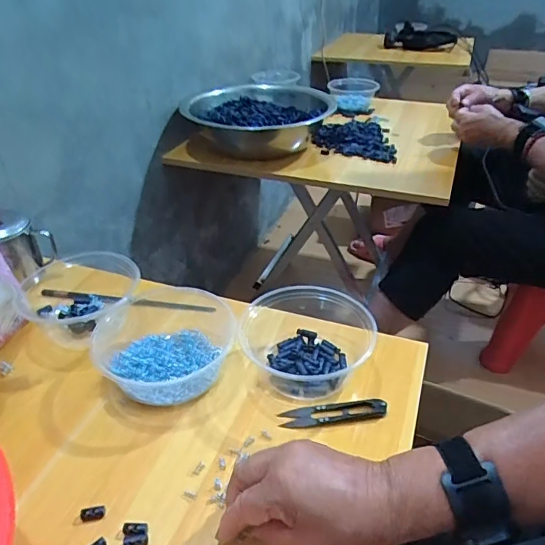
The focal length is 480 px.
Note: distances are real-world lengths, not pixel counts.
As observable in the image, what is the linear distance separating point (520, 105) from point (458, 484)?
976mm

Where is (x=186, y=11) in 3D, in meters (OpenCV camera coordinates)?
(-0.177, -0.539, 0.987)

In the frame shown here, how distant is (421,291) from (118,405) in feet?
2.275

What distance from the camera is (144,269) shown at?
103.9 cm

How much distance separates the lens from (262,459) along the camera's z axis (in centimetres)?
35.6

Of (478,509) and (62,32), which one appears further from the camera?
(62,32)

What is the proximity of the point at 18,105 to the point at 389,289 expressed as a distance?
0.721 metres

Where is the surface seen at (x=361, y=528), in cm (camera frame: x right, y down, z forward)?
(5.9, 17.0, 31.7)

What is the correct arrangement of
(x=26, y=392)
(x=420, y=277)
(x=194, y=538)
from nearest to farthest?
(x=194, y=538) → (x=26, y=392) → (x=420, y=277)

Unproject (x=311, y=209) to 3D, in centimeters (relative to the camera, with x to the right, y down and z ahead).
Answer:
(9.3, -15.2, 114.8)

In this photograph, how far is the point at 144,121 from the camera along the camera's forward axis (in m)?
0.919

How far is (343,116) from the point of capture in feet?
3.874

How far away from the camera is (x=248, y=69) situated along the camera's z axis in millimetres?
1279

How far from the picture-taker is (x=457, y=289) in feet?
4.689

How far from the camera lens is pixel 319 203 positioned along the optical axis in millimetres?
1129

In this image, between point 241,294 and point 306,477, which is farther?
point 241,294

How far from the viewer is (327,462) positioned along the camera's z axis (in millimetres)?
337

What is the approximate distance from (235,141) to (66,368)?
1.830 ft

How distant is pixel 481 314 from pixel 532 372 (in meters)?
0.233

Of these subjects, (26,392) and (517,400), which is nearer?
(26,392)

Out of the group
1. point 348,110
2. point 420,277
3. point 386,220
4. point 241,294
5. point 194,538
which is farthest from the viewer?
point 386,220

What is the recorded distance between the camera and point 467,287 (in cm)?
142.2

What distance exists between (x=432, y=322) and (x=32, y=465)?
3.554ft
